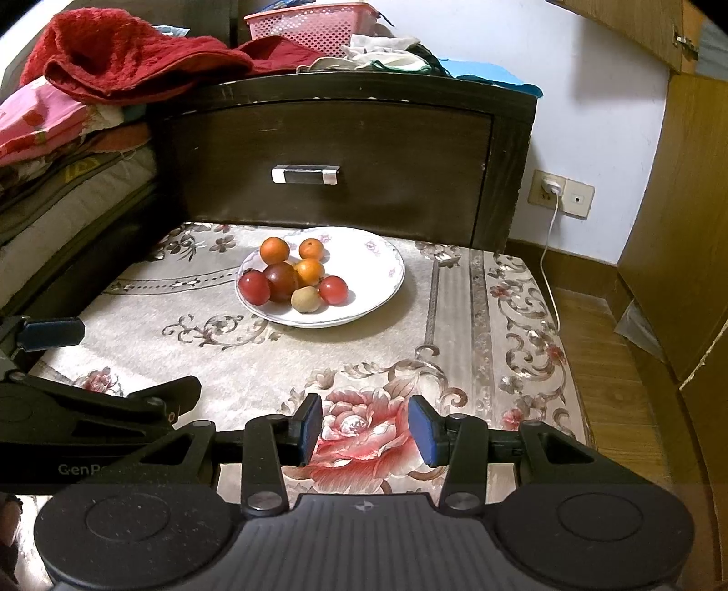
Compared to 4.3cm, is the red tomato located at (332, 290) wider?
No
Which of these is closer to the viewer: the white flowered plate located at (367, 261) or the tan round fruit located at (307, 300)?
tan round fruit
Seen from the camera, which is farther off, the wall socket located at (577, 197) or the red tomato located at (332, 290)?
wall socket
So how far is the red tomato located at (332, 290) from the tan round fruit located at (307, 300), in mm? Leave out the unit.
27
